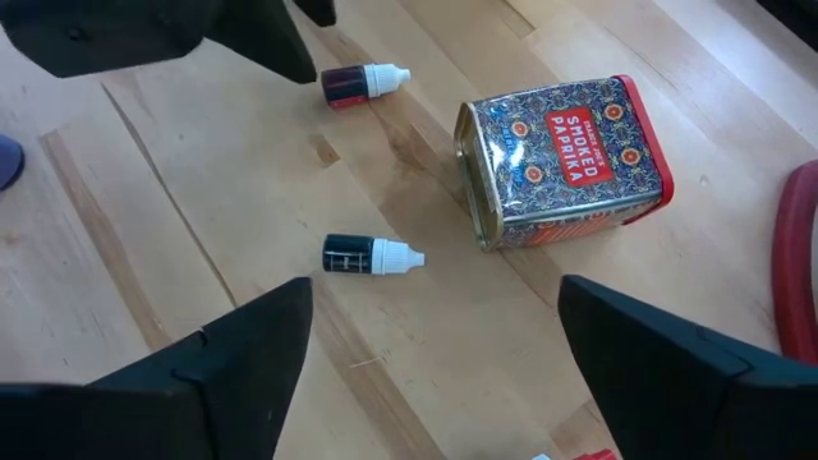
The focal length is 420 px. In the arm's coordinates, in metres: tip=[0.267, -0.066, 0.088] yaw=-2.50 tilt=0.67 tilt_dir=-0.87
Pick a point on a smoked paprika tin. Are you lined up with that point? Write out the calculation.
Smoked paprika tin: pixel (566, 173)
Spot straight below the gripper: (437, 329)
Offset right in the image ≈ 0.057 m
Offset up in the image ≈ 0.063 m
Image right, in the arm's axes = (cos(yaw), sin(yaw)) = (cos(-2.50), sin(-2.50)) = (-0.801, -0.598)
Image up, in the arm's axes = (-sin(yaw), cos(yaw)) = (0.598, -0.801)
Move = offset right × image right + offset up × image up = 0.057 × (-0.801, -0.598) + 0.063 × (0.598, -0.801) = (-0.008, -0.085) m
Goal = tip + move = (0.267, -0.066) + (-0.008, -0.085) = (0.259, -0.151) m
Length of the move = √((-0.008)² + (-0.085)²) = 0.085 m
Lined up (within 0.02 m)? 0.085 ≥ 0.02, so no
